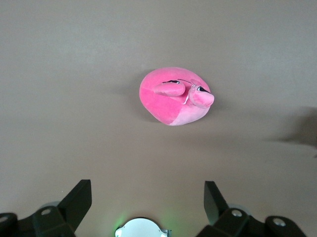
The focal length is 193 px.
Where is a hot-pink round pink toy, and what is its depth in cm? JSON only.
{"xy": [173, 96], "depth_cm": 38.8}
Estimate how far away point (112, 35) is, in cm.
53.1
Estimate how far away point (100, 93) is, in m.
0.568
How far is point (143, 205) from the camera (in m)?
0.651
